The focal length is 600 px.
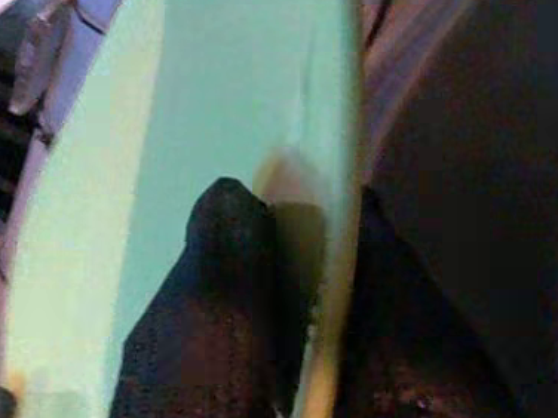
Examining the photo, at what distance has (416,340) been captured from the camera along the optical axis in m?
0.064

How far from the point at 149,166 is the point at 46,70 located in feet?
1.356

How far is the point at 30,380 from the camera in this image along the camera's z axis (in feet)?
0.789

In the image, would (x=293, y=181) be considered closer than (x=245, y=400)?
No

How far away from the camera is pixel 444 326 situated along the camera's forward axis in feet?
0.216

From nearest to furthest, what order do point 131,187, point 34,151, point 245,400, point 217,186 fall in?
point 245,400, point 217,186, point 131,187, point 34,151

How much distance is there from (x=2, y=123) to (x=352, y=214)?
2.525 ft

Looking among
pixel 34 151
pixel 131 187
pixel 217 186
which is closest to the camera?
pixel 217 186

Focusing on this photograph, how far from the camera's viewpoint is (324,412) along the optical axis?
6.9cm

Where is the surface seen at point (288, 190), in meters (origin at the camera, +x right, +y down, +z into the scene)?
(0.001, -0.003, 0.090)

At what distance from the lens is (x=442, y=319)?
66 millimetres

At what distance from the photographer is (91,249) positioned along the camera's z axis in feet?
0.692

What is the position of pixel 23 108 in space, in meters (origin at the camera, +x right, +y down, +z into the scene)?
(-0.244, -0.095, 0.549)

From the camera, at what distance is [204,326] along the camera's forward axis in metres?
0.064

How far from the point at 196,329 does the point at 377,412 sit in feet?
0.067

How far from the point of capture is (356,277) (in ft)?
0.230

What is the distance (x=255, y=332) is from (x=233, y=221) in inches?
0.66

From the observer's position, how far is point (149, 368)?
6.3 cm

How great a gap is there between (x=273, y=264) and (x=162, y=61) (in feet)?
0.397

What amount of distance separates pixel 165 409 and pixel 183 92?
122 mm

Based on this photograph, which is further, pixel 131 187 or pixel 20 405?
pixel 20 405

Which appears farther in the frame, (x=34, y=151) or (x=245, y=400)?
(x=34, y=151)

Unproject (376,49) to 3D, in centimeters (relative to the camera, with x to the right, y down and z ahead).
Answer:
(7.4, -12.2, 45.5)
